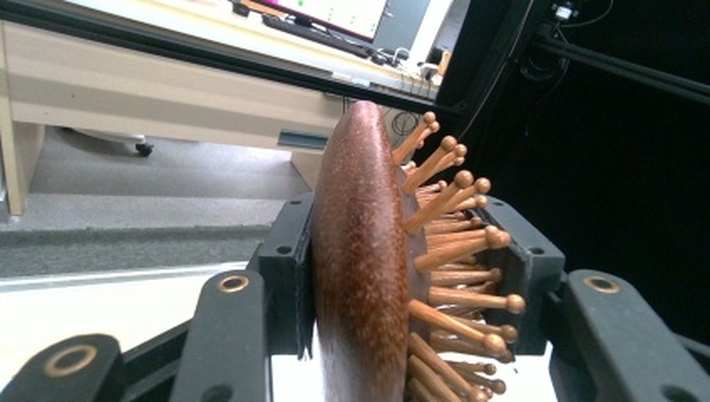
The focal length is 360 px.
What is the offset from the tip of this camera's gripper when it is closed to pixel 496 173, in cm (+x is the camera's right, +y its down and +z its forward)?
(57.0, -12.1, 138.3)

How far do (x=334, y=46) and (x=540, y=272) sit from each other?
4.922 feet

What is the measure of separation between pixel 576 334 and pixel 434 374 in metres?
0.029

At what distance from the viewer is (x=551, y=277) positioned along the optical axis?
0.265 feet

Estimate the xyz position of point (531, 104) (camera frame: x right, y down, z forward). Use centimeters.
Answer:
(64.8, -35.5, 133.3)

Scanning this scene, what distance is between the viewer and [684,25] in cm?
96.0

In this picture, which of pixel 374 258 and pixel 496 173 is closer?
pixel 374 258

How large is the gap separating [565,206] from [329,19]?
3.918 feet

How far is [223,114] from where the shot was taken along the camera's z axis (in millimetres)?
1283

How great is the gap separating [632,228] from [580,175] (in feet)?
0.746

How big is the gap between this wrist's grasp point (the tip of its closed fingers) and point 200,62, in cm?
88.5

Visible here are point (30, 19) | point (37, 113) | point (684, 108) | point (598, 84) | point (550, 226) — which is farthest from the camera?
point (550, 226)

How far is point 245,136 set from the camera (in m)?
1.374

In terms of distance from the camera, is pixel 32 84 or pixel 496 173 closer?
pixel 32 84

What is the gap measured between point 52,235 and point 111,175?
16.15 inches

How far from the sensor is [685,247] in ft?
3.219

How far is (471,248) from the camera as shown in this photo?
8.7cm

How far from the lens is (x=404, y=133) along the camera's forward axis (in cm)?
168.5

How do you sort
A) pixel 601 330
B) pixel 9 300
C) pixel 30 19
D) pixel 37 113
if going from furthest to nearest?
pixel 37 113
pixel 30 19
pixel 9 300
pixel 601 330

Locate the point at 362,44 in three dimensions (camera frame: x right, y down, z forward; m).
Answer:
(0.030, -0.715, 1.656)

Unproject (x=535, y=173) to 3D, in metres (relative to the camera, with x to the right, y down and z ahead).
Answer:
(0.670, -0.103, 1.356)

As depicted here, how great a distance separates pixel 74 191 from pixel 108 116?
1.347 ft

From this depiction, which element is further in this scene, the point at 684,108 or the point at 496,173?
the point at 496,173

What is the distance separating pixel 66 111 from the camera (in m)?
1.066

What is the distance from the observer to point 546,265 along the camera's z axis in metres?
0.080

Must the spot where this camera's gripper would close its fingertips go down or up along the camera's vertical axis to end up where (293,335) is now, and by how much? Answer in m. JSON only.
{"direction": "down", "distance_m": 0.023}

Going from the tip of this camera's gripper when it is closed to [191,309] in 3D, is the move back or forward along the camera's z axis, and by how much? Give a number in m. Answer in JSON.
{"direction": "forward", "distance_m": 0.246}
